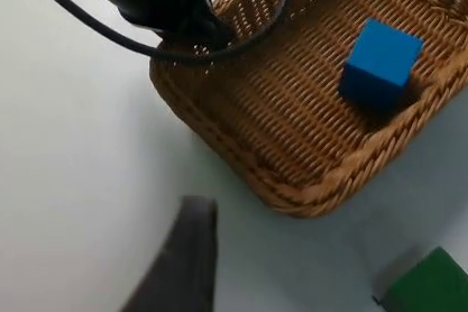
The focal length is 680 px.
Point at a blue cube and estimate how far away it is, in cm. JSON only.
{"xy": [382, 64], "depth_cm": 55.9}
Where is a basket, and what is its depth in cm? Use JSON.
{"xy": [283, 110], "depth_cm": 60.5}
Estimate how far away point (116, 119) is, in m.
0.621
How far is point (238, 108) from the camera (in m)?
0.608
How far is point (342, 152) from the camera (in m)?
0.580
